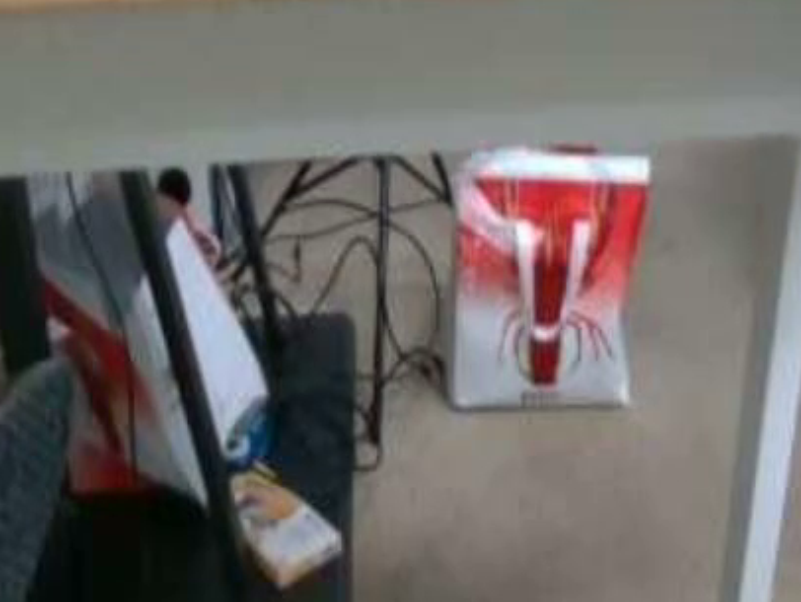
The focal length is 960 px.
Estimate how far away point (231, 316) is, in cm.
121.7
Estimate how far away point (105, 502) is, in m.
1.26
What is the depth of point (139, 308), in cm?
107.2
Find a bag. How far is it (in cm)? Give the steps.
Pixel: (545, 220)
Endpoints: (455, 277), (628, 283)
Span in the image = √((628 - 455)² + (283 - 277)²) = 173 px
Actual span ≈ 27.2 cm
Distance from the camera = focal length × actual span / span in the image = 960 × 27.2 / 173 = 150.9 cm
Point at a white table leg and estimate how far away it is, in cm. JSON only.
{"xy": [794, 200], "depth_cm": 75.4}
